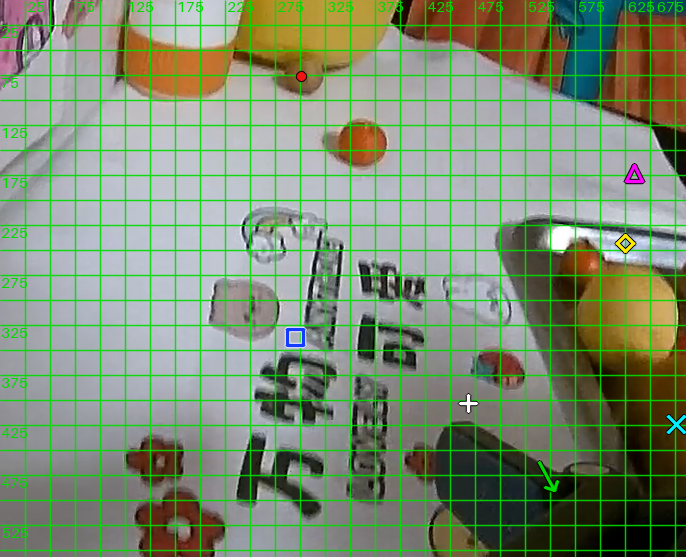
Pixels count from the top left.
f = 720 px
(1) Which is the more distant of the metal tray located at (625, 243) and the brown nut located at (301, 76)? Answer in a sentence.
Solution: Between the metal tray located at (625, 243) and the brown nut located at (301, 76), the one lying at greater depth is the brown nut.
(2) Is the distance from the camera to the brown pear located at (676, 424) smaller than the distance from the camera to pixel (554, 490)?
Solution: no
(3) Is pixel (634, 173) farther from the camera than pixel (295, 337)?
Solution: yes
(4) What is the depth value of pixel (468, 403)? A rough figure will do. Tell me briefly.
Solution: The range from the camera to pixel (468, 403) is 322 millimeters.
